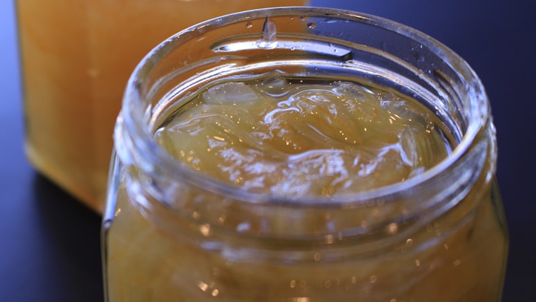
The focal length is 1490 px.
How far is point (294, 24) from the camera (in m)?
0.273
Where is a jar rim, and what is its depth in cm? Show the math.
Pixel: (316, 202)
Opposite edges: (124, 107), (488, 116)
Apparent size = sqrt((488 - 124)^2 + (116 - 107)^2) = 364 px
Actual size ≈ 5.9 cm
Depth = focal length * actual size / apparent size = 1490 * 5.9 / 364 = 24.2 cm
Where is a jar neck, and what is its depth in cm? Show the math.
Pixel: (304, 216)
Opposite edges: (118, 142), (494, 136)
Apparent size = sqrt((494 - 118)^2 + (142 - 136)^2) = 376 px
Actual size ≈ 6.1 cm
Depth = focal length * actual size / apparent size = 1490 * 6.1 / 376 = 24.2 cm
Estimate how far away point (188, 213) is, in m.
0.236
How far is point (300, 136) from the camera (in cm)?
26.3
